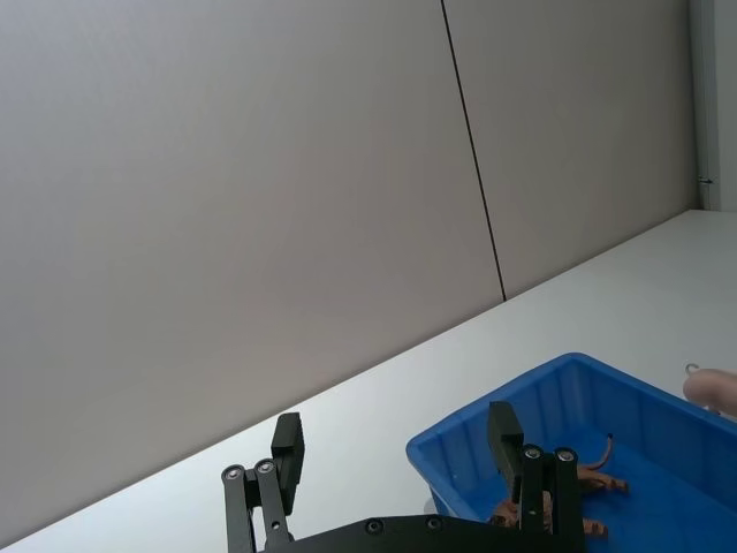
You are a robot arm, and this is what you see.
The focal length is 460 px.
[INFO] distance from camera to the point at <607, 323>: 0.552m.
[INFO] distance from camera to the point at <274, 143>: 0.511m.
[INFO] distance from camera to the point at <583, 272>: 0.694m.
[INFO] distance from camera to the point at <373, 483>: 0.416m.
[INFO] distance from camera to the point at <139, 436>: 0.503m.
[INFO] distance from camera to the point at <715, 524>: 0.292m.
